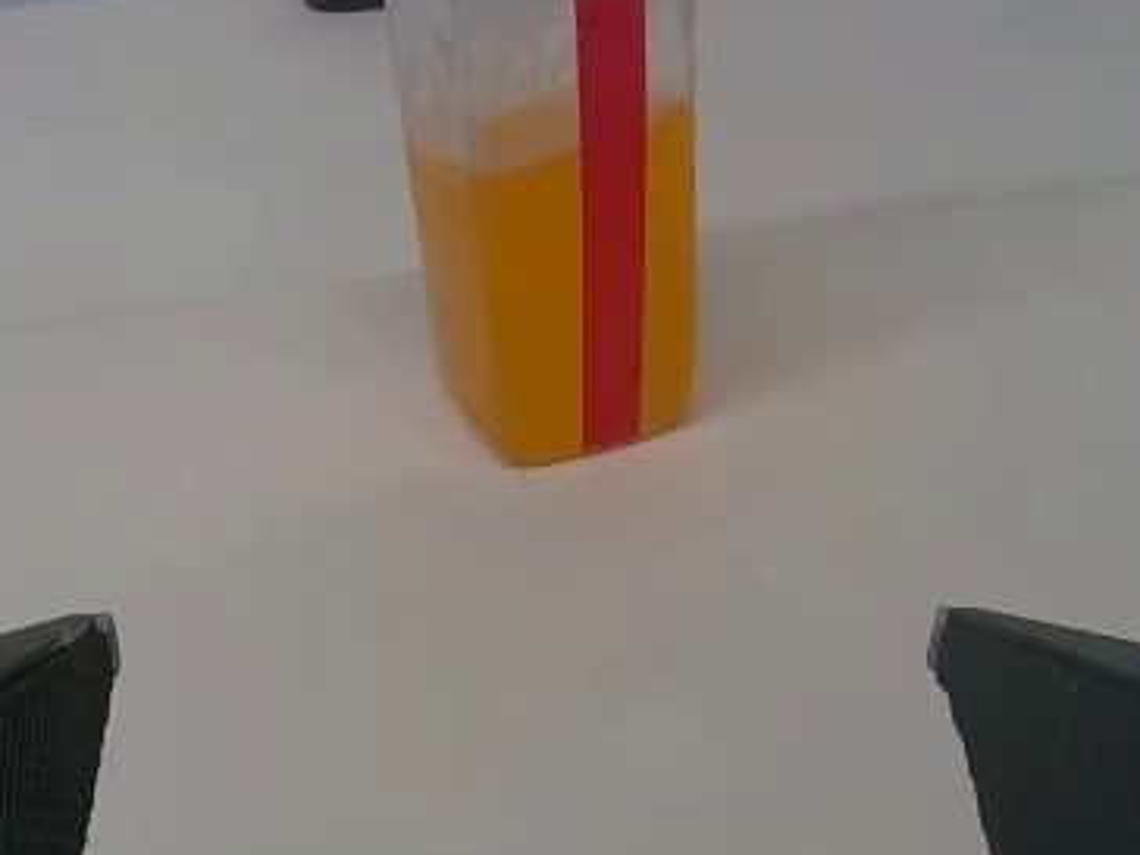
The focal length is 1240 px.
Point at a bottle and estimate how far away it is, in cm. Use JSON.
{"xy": [543, 120], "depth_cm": 19.7}
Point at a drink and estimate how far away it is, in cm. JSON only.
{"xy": [559, 274], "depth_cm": 21.3}
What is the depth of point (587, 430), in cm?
23.5
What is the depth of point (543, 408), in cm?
23.0
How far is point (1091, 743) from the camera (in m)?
0.080
